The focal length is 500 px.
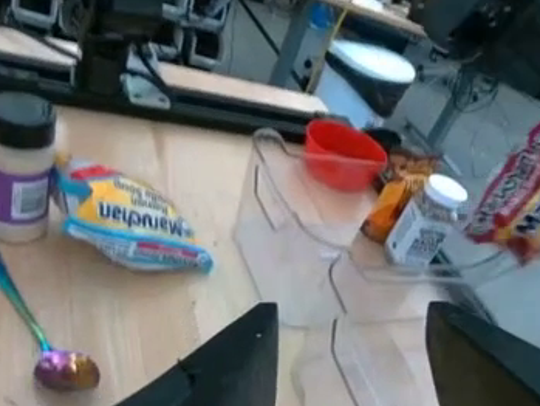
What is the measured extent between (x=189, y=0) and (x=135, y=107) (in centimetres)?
169.7

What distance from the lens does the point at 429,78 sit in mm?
4241

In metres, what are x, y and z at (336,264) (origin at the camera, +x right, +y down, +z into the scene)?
(0.048, 0.044, 0.351)

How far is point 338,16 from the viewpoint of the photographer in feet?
7.287

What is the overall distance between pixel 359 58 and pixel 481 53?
194.5 centimetres

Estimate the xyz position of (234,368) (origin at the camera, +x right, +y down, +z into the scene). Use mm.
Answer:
(-5, 24, 72)

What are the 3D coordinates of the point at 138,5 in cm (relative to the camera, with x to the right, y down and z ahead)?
(-13.6, -20.5, 54.3)

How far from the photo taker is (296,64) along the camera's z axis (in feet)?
9.931

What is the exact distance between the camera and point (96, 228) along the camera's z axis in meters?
0.377

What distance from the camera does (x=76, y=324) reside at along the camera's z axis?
36.8cm

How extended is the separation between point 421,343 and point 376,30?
2495mm

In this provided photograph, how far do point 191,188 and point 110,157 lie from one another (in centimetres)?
9.1

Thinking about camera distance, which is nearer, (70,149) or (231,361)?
(231,361)

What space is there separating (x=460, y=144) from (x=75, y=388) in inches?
134.95

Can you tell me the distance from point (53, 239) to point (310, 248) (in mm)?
217

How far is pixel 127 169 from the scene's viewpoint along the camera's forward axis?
1.781 feet

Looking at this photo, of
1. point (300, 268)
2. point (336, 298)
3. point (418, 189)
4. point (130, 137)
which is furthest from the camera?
point (130, 137)

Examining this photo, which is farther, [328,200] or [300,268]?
[328,200]

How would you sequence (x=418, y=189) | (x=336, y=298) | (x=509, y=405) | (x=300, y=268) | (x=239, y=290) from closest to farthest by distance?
(x=509, y=405)
(x=336, y=298)
(x=300, y=268)
(x=239, y=290)
(x=418, y=189)

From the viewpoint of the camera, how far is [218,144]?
2.141 feet

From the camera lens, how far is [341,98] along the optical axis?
7.156 ft

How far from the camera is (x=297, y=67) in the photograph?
306.3 centimetres

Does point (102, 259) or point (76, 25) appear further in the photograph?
point (76, 25)
